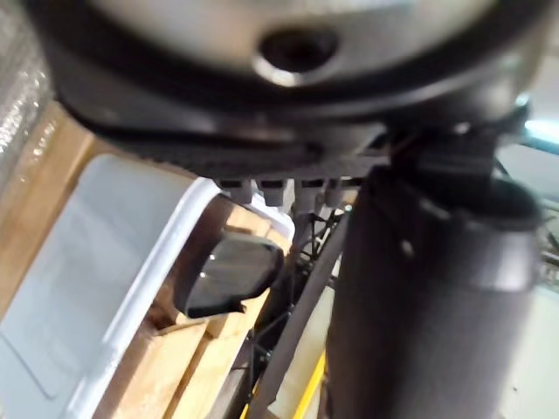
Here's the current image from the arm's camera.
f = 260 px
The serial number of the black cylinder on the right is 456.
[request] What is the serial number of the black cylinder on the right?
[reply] 456
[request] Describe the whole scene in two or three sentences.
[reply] A rounded metal and black part fills the top of the view, with a thick black cylinder running down the right side. Below and to the left are a grey plastic bin or lid with a pale rim, some light wooden pieces and a small shiny black object. Dark wire mesh and a yellow strip can be seen near the bottom middle, and much of the picture is blurry.
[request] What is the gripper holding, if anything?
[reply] Nothing that can be clearly seen
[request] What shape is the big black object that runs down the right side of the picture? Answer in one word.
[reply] Cylinder
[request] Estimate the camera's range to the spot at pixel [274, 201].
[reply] 12.2 centimetres
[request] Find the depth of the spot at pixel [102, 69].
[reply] 4.8 centimetres
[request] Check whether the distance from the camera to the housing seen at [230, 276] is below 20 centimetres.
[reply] no
